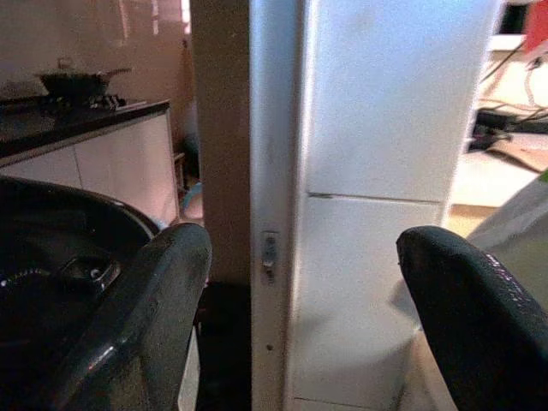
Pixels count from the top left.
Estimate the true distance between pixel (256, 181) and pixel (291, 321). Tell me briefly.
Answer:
approx 16.9 centimetres
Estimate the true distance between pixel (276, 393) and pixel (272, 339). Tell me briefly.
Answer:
approx 9.6 centimetres
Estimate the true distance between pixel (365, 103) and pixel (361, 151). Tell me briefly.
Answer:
approx 4.1 centimetres
